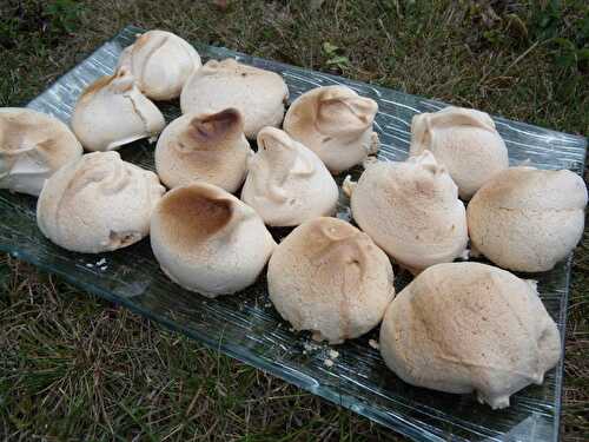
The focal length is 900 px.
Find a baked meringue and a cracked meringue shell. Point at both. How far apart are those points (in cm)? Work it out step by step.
Baked meringue: pixel (469, 331), depth ≈ 37.7 cm
Cracked meringue shell: pixel (98, 204), depth ≈ 43.5 cm
Difference across the image ≈ 17.6 cm
Depth difference = 43.5 − 37.7 = 5.8 cm
Straight-line distance = √(difference across the image² + depth difference²) = √(17.6² + 5.8²) = 18.5 cm
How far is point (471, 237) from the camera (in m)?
0.438
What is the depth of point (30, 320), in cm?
45.8
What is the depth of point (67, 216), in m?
0.434
